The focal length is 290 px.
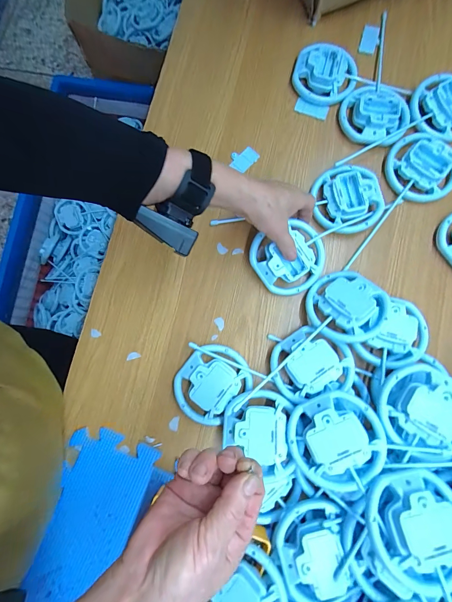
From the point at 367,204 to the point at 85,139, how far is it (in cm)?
36.2

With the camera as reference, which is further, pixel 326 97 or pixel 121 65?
pixel 121 65

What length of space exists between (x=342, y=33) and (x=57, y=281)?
92.2cm

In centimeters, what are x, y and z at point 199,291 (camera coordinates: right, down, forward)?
(-3.9, -1.4, 43.2)

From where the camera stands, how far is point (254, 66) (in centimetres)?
50.5

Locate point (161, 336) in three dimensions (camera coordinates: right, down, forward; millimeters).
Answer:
(-94, 51, 421)

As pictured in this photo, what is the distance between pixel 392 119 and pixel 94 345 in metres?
0.564

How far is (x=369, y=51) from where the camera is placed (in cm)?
48.9

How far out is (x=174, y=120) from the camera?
51.2 centimetres

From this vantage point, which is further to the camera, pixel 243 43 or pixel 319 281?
pixel 243 43

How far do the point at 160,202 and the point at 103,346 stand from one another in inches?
9.00

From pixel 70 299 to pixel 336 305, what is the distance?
787mm

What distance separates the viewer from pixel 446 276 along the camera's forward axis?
16.86 inches

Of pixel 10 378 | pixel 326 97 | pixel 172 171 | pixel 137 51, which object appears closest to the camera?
pixel 172 171

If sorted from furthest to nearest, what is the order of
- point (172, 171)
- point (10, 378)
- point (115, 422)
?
point (115, 422) > point (10, 378) > point (172, 171)

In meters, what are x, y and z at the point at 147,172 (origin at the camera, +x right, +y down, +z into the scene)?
(-0.078, -0.127, 0.285)

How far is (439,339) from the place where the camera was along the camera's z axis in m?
0.416

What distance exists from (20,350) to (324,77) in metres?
0.602

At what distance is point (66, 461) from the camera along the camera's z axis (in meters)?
0.391

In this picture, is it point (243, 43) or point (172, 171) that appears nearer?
point (172, 171)

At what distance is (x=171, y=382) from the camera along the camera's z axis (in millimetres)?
409

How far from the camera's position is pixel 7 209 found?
52.26 inches

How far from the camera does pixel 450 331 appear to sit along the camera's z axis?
417 mm
